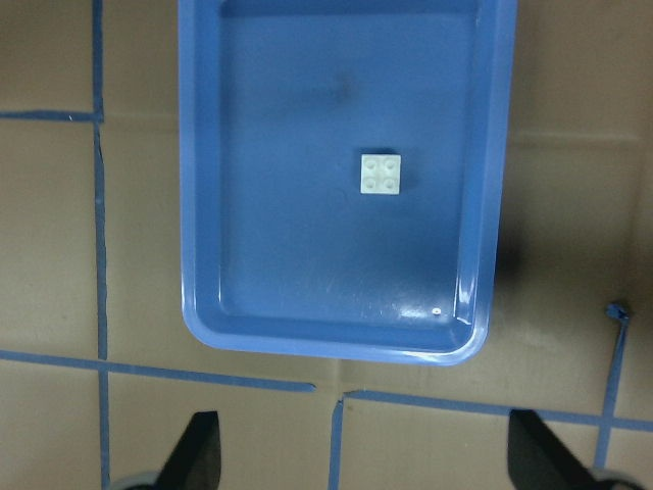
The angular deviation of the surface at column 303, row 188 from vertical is 90°.
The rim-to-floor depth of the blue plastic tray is 0.033 metres.
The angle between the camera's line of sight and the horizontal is 78°.
